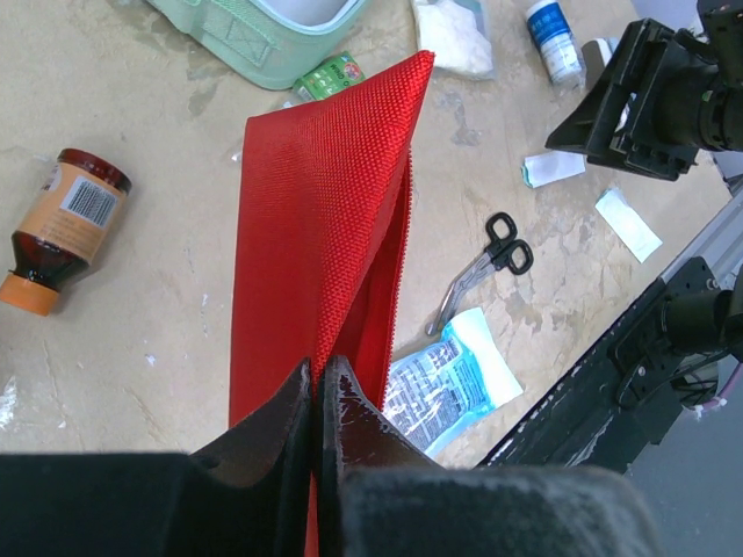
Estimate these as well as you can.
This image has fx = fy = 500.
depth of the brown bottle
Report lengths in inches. 11.2 inches
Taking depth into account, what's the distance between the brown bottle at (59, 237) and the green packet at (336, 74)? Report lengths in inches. 9.5 inches
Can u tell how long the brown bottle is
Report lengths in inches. 3.8 inches
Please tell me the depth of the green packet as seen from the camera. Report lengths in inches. 15.9 inches
